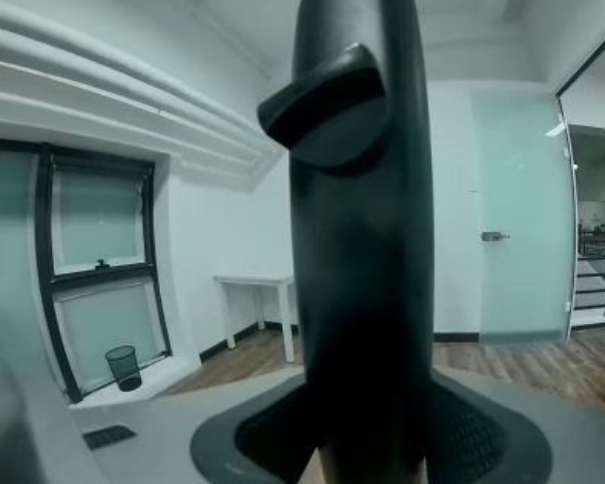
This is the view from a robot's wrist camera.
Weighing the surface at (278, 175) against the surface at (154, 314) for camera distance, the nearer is the surface at (154, 314).
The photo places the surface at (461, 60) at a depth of 1.63 m.
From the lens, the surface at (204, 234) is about 2.25 m away.
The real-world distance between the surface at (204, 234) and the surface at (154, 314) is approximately 0.87 m.
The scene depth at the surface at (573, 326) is 1.20 m.
